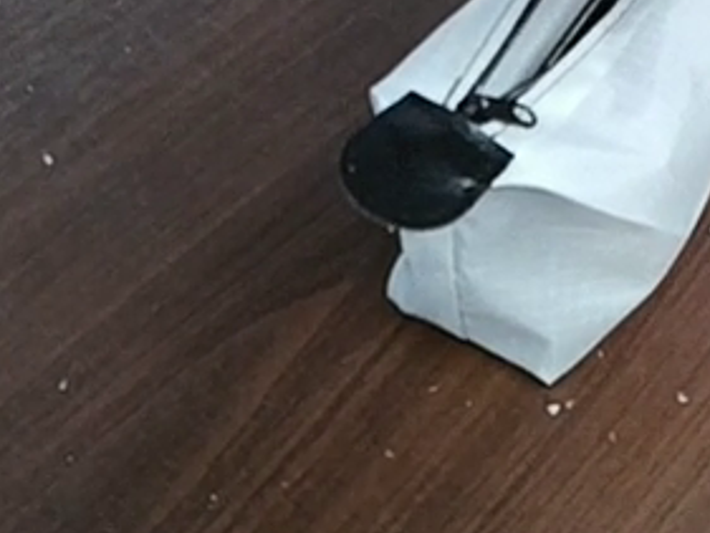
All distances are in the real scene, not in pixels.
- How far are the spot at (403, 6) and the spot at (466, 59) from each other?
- ~17.9 centimeters
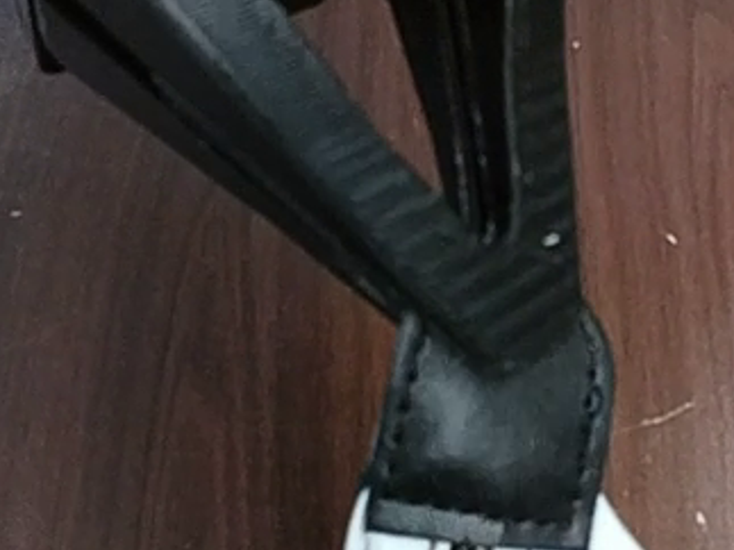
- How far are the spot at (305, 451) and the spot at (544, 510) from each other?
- ~14.5 centimeters
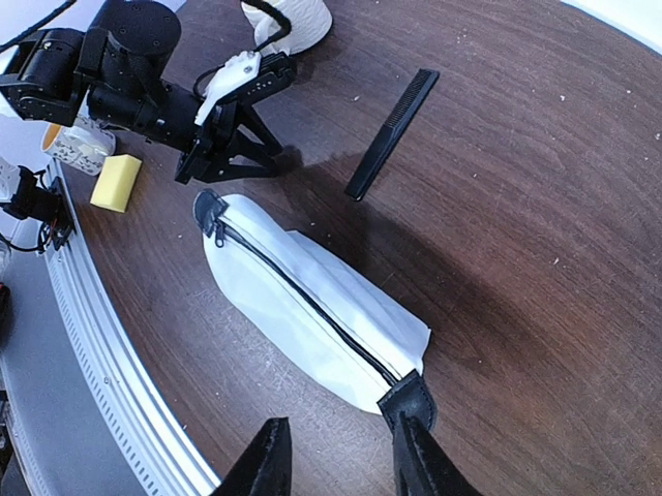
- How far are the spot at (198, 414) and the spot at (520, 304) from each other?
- ~34.3 centimeters
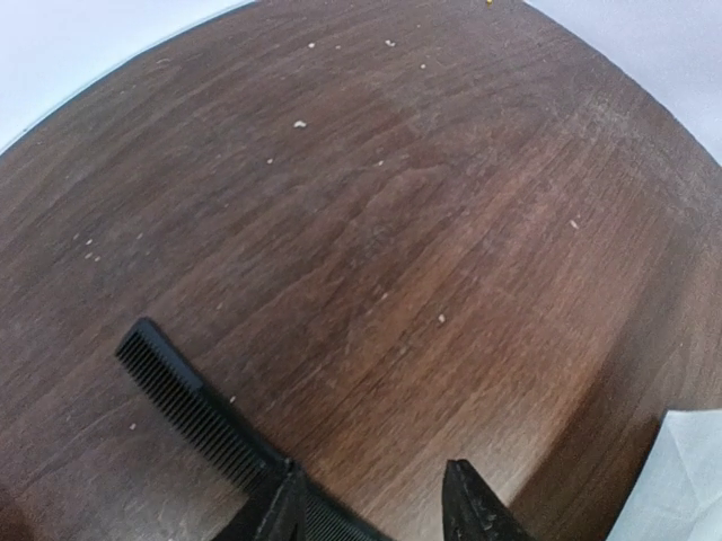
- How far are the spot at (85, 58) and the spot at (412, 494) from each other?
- ~37.4 centimeters
